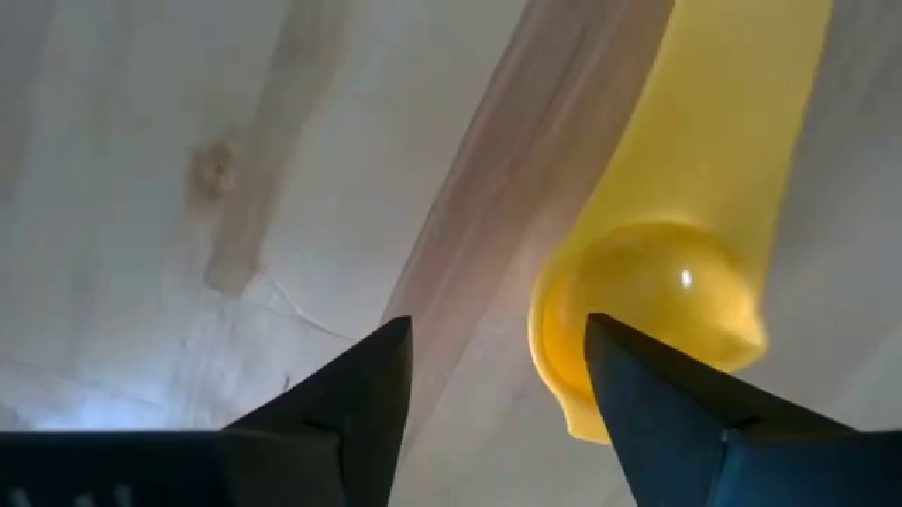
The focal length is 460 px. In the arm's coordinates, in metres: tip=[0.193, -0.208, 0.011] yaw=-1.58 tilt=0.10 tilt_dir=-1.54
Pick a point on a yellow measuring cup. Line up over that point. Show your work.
Yellow measuring cup: pixel (663, 268)
Where the gripper would land: (480, 292)
Offset right in the picture ~ 0.043 m
Offset up in the picture ~ 0.013 m
Picture right, in the arm's axes = (cos(yaw), sin(yaw)) = (cos(-1.58), sin(-1.58)) = (-0.009, -1.000)
Picture up, in the arm's axes = (-sin(yaw), cos(yaw)) = (1.000, -0.009)
Move = offset right * picture right + offset up * picture up = 0.043 * (-0.009, -1.000) + 0.013 * (1.000, -0.009) = (0.013, -0.043) m
Goal = tip + move = (0.193, -0.208) + (0.013, -0.043) = (0.206, -0.251) m
Distance to move = sqrt(0.013**2 + (-0.043)**2) = 0.045 m
Already lined up (within 0.02 m)? 0.045 >= 0.02, so no
